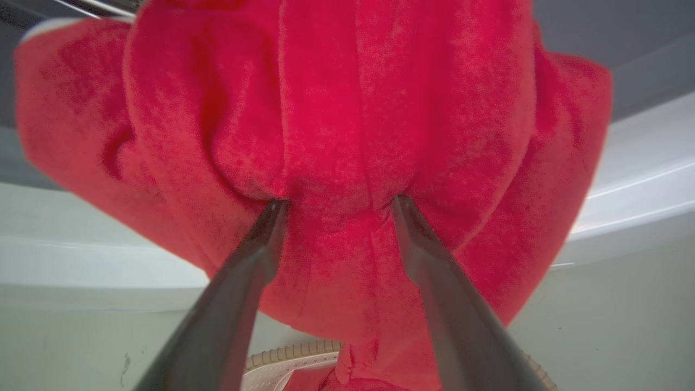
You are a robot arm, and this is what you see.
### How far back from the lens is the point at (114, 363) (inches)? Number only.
13.6

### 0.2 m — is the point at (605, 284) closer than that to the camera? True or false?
false

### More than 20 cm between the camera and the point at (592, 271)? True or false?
true

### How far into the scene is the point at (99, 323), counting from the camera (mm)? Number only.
370

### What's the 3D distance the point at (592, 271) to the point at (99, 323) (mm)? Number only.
725

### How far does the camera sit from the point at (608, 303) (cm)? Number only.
36.2

